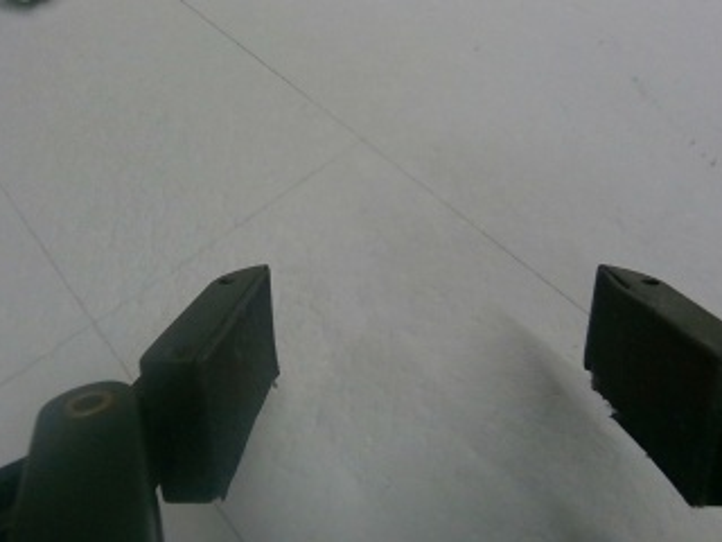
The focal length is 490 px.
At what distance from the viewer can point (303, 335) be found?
0.423 ft

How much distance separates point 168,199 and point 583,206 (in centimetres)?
12.6

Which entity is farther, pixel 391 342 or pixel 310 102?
pixel 310 102

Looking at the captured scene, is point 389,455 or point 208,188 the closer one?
point 389,455

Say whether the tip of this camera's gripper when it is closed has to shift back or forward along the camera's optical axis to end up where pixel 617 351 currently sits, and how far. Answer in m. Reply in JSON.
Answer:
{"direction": "back", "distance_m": 0.027}

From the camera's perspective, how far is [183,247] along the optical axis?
5.67 inches

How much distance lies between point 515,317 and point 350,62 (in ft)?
0.371

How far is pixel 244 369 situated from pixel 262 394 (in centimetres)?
1.6

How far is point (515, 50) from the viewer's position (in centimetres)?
18.1

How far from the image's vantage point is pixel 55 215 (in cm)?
15.2

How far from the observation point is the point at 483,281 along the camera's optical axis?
0.438 ft

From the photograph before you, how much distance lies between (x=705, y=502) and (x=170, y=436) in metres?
0.076

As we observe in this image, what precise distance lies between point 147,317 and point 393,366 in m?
0.067

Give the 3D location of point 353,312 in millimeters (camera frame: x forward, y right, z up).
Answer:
(131, -2, -11)

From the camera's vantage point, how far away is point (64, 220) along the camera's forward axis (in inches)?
5.94

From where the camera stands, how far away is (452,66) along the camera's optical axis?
0.582 ft

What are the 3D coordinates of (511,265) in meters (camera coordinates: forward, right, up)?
(0.136, 0.042, 0.002)

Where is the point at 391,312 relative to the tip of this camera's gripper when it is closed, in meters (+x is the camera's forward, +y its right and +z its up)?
(0.019, -0.007, -0.005)

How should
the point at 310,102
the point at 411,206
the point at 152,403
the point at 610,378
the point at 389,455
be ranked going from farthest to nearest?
the point at 310,102 > the point at 411,206 > the point at 389,455 > the point at 610,378 > the point at 152,403

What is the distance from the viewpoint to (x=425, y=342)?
12.6 centimetres

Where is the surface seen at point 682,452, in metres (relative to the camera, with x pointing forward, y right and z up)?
(0.070, 0.048, -0.027)

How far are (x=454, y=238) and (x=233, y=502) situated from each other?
0.088m

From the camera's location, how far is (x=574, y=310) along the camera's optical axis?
12.8cm

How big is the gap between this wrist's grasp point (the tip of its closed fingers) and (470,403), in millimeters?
29

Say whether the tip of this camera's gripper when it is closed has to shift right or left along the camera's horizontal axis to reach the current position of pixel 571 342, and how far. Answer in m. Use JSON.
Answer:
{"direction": "right", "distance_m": 0.040}

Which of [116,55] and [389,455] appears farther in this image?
[116,55]

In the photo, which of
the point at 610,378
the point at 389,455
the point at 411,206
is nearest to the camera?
the point at 610,378
